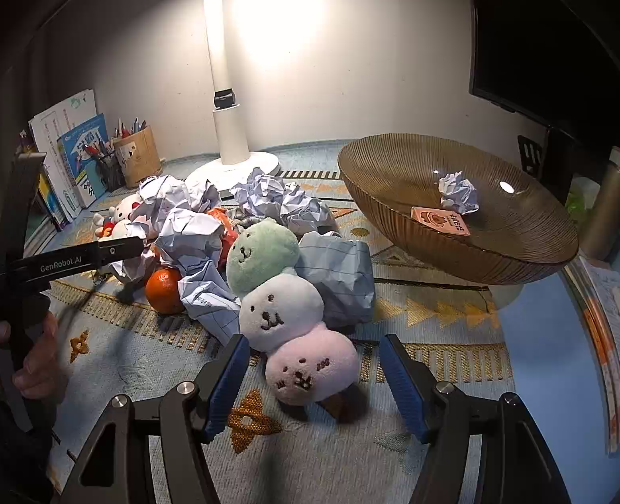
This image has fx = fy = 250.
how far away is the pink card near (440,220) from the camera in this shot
About 224 mm
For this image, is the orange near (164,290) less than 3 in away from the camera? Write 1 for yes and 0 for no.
0
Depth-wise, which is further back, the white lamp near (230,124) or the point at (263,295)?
The white lamp near (230,124)
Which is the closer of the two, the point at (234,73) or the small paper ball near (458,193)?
The small paper ball near (458,193)
